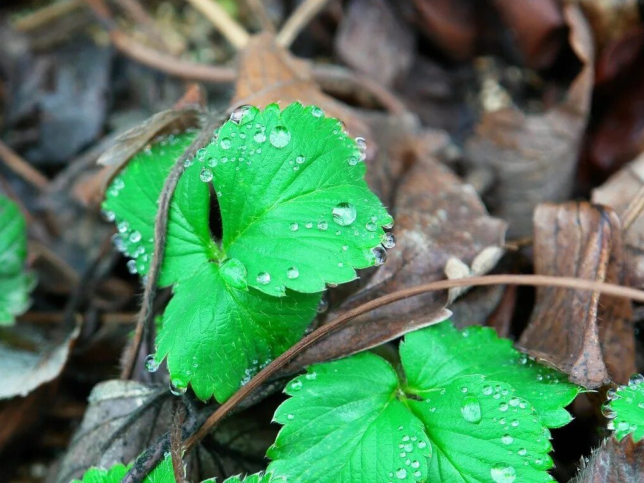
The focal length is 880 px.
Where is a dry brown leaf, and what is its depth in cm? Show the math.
Position in the image: (536, 143)
Endpoints: (500, 215), (587, 25)
Size in the image = √((587 - 500)² + (215 - 25)²) = 209 px
Actual size ≈ 4.2 cm
Distance = focal length · actual size / size in the image = 880 · 4.2 / 209 = 17.7 cm
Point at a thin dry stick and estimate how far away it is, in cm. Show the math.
Position in the image: (159, 250)
Endpoints: (123, 378), (205, 123)
Size in the image = √((205 - 123)² + (378 - 123)²) = 268 px
Actual size ≈ 4.1 cm
Distance = focal length · actual size / size in the image = 880 · 4.1 / 268 = 13.5 cm
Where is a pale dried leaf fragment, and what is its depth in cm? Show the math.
Position in the image: (580, 313)
Endpoints: (572, 203), (590, 387)
Size in the image = √((590 - 572)² + (387 - 203)²) = 185 px
Actual size ≈ 2.8 cm
Distance = focal length · actual size / size in the image = 880 · 2.8 / 185 = 13.3 cm
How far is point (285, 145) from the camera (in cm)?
12.5
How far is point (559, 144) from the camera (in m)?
0.175
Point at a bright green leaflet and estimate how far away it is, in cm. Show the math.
Position in the image: (292, 200)
Endpoints: (243, 119), (344, 282)
Size in the image = √((344 - 243)² + (282 - 119)²) = 192 px
Actual size ≈ 2.7 cm
Distance = focal length · actual size / size in the image = 880 · 2.7 / 192 = 12.4 cm
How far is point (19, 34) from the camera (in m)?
0.212
